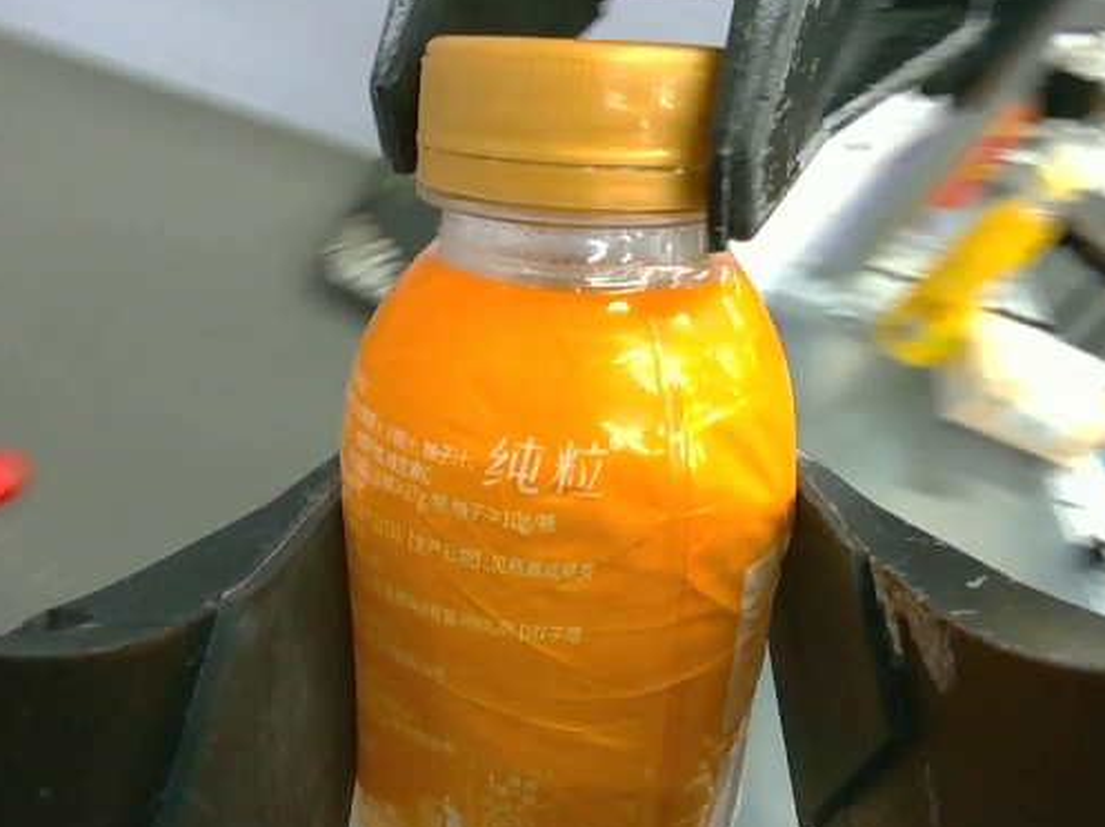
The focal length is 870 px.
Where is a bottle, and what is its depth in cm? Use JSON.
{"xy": [568, 414], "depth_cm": 9.3}
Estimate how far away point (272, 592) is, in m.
0.086
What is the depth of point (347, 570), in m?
0.111
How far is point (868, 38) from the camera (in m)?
0.138
